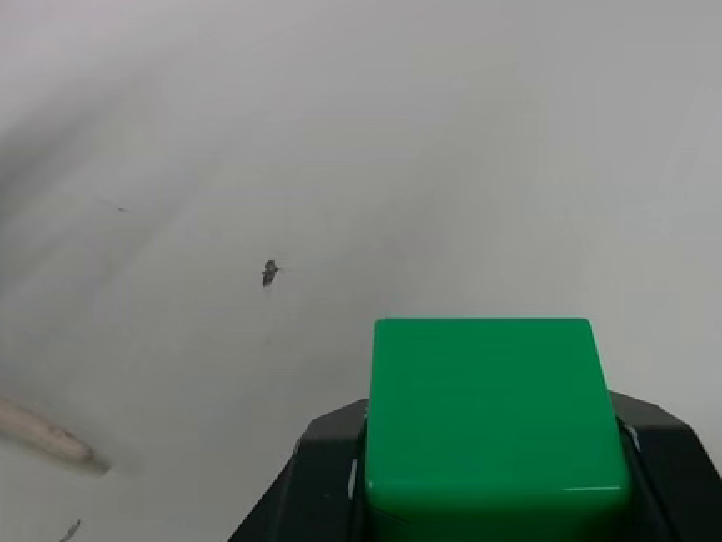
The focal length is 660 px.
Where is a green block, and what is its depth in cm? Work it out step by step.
Pixel: (499, 484)
Edge pixels: (366, 461), (624, 461)
Span in pixels = 624 − 366 = 258 px
Actual span ≈ 2.8 cm
Distance = focal length × actual span ÷ span in pixels = 660 × 2.8 ÷ 258 = 7.2 cm
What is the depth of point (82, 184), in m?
0.161
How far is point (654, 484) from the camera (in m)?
0.065
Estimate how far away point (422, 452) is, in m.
0.071
